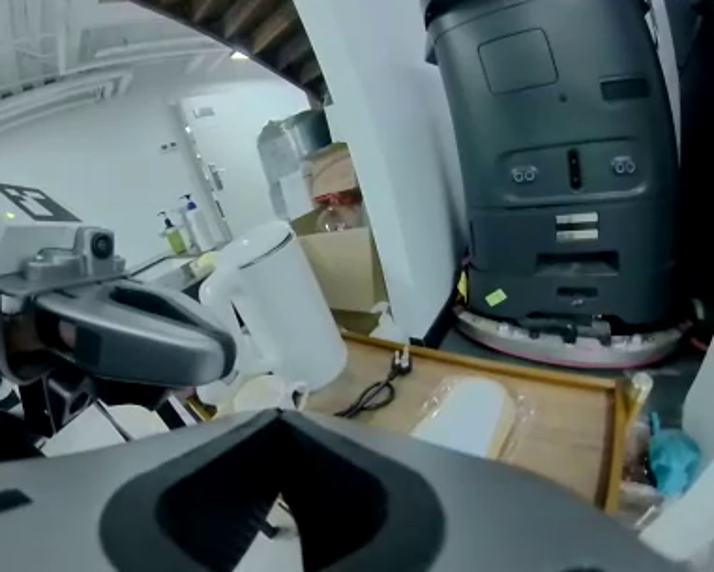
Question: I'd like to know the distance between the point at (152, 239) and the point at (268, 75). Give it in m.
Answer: 2.89 m.

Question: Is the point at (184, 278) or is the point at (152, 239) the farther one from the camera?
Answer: The point at (152, 239).

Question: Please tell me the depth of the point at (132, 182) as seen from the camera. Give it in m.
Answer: 2.28 m.

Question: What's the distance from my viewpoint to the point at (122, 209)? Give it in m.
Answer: 2.24 m.

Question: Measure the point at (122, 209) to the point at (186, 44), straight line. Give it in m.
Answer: 1.86 m.

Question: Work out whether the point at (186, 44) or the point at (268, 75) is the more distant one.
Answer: The point at (268, 75).

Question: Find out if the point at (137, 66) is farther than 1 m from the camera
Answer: Yes.

